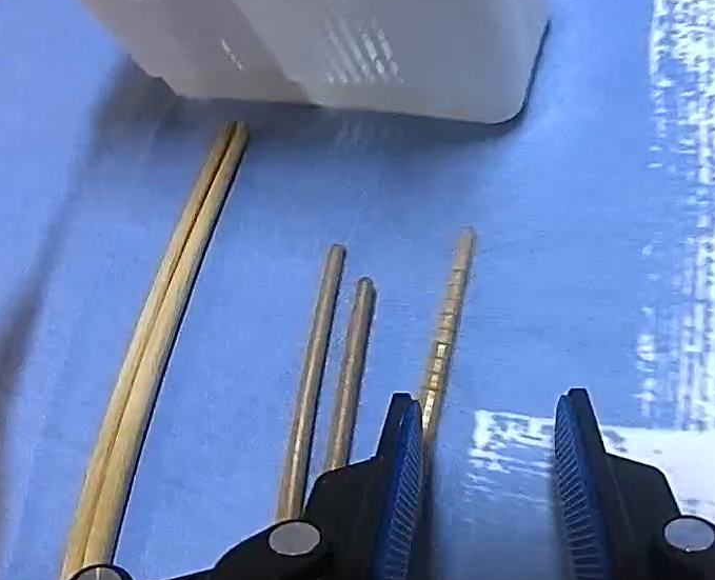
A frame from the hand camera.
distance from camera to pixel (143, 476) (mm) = 179
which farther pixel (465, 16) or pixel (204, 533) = pixel (204, 533)
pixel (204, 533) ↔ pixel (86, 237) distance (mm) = 114
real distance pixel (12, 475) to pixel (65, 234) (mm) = 89
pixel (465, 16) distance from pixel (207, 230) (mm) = 105
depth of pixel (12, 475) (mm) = 199
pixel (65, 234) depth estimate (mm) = 227
